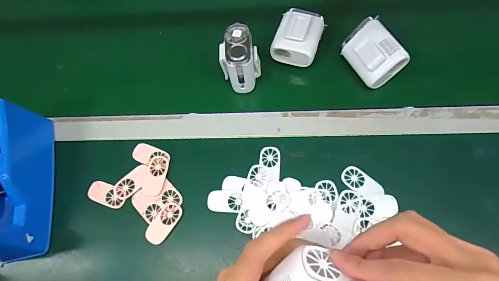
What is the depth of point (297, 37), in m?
0.49
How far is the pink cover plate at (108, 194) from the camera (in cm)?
46.3
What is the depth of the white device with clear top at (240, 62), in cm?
48.4
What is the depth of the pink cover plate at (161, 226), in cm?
44.0
